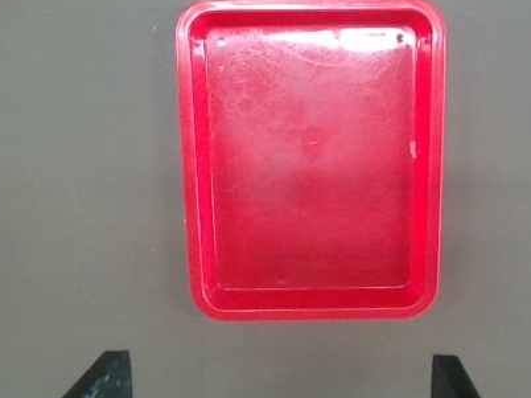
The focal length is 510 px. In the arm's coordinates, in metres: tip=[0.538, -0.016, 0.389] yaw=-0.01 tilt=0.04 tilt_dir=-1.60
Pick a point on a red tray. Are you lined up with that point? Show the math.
Red tray: pixel (309, 158)
Spot straight below the gripper: (307, 179)
Gap right in the picture ≈ 0.003 m
Gap up in the picture ≈ 0.022 m
Picture right, in the arm's axes = (cos(yaw), sin(yaw)) = (cos(-0.01), sin(-0.01)) = (1.000, -0.010)
Picture up, in the arm's axes = (-sin(yaw), cos(yaw)) = (0.010, 1.000)
Move = gap right × picture right + gap up × picture up = 0.003 × (1.000, -0.010) + 0.022 × (0.010, 1.000) = (0.003, 0.022) m
New position = tip + move = (0.538, -0.016) + (0.003, 0.022) = (0.541, 0.006) m
Length of the move = √(0.003² + 0.022²) = 0.022 m
Lined up (within 0.02 m)? 0.022 ≥ 0.02, so no
